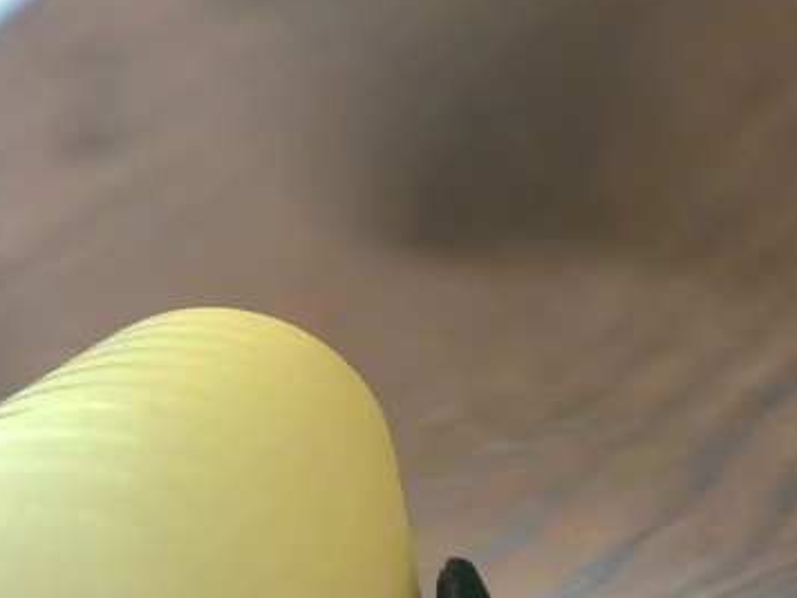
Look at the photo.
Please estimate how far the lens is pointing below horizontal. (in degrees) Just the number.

65

